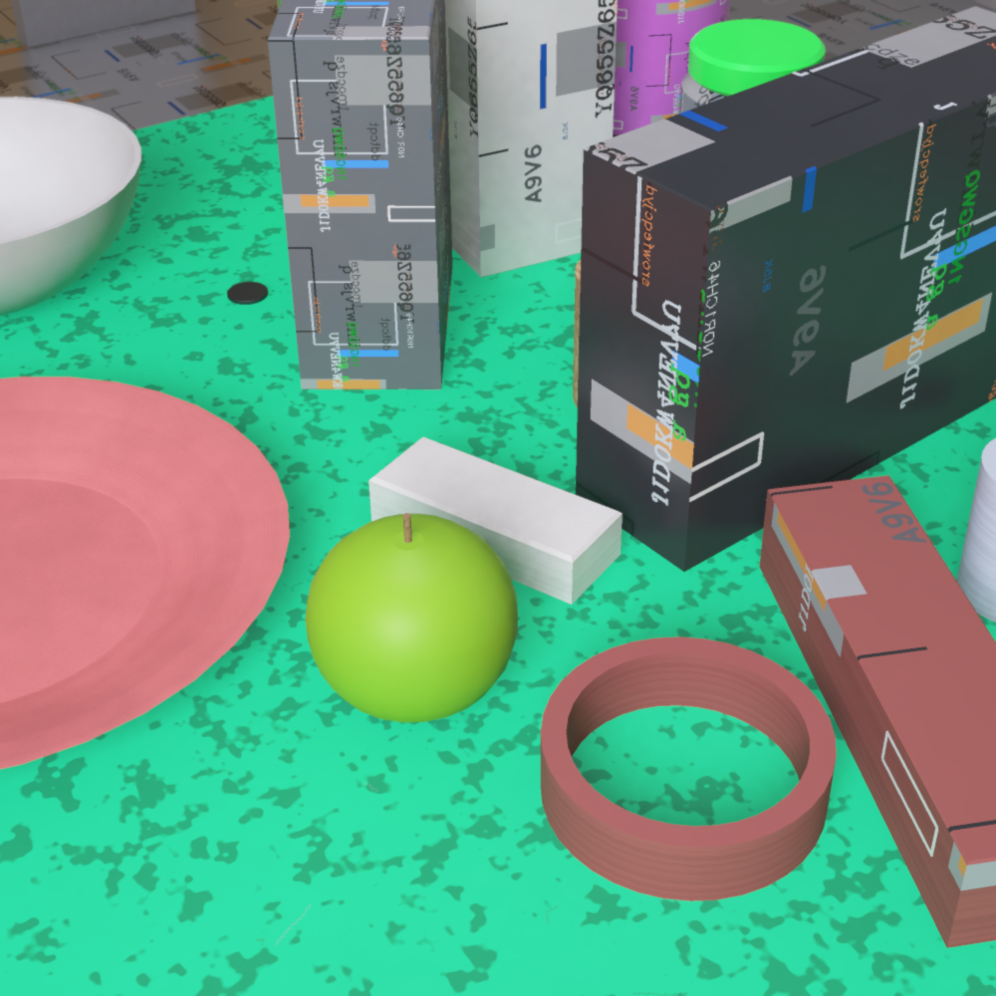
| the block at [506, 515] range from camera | 24 inches |
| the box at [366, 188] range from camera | 26 inches |
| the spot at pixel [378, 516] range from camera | 25 inches |
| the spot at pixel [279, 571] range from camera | 23 inches |
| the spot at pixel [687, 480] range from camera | 23 inches |
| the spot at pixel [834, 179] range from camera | 22 inches |
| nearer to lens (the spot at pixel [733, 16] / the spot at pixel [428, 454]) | The spot at pixel [428, 454] |
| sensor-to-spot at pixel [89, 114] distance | 32 inches |
